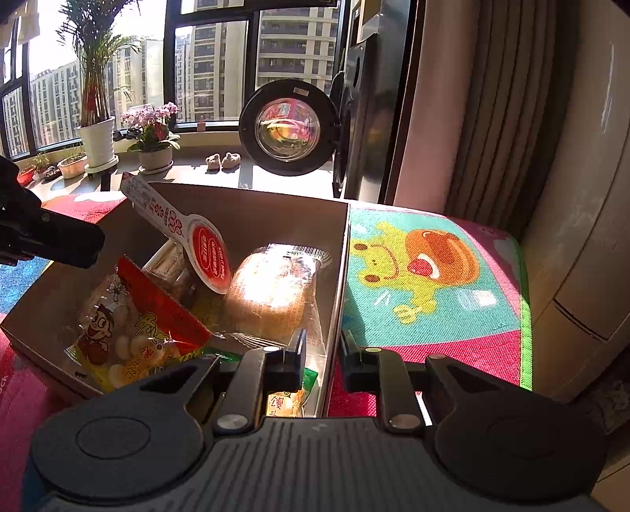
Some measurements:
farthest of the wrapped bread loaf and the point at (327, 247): The point at (327, 247)
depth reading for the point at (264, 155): 138 cm
